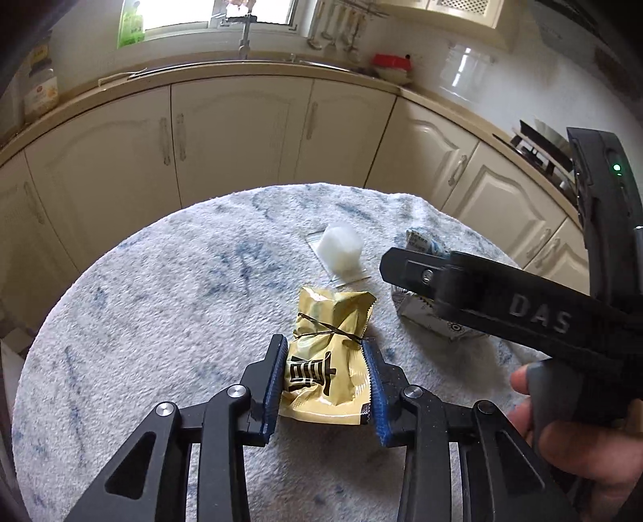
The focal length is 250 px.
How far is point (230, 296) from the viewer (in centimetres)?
12.5

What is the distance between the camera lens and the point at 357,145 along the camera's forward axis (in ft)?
2.881

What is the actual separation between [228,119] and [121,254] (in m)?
0.581

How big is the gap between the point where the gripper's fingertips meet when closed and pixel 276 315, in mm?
29

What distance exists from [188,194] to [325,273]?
0.656 m

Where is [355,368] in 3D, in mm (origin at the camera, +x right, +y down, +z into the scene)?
(13, 36, 98)

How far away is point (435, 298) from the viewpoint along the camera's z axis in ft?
0.260

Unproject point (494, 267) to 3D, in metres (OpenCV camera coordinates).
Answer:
(0.054, -0.004, 0.065)

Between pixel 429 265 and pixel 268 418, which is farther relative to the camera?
pixel 429 265

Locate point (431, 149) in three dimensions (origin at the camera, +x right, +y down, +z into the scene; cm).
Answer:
(41.1, -49.1, 78.9)

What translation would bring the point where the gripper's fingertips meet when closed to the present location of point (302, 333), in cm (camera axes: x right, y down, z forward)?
(-0.9, -1.0, -1.8)

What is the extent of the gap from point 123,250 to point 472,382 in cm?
23.2

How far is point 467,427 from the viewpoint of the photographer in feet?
0.194

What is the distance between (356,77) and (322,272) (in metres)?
0.815

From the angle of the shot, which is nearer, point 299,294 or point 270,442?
point 270,442

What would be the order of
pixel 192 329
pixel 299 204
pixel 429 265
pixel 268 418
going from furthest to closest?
1. pixel 299 204
2. pixel 192 329
3. pixel 429 265
4. pixel 268 418

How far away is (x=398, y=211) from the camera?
20.9 cm

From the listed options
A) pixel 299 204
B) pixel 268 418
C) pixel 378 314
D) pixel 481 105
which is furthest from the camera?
pixel 481 105

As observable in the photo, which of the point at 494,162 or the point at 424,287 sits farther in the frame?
the point at 494,162

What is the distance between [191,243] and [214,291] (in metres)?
0.042

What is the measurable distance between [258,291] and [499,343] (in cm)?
16.4

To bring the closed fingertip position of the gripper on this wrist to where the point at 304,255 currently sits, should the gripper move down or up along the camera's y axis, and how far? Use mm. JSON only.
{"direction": "up", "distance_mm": 50}

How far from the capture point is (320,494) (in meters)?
0.074

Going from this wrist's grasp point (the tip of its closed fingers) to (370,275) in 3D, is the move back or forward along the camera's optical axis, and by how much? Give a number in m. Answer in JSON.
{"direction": "forward", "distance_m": 0.023}

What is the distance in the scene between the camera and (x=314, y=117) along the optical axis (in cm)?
67.5

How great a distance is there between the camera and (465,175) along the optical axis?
0.732m

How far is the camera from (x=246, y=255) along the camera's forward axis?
144 millimetres
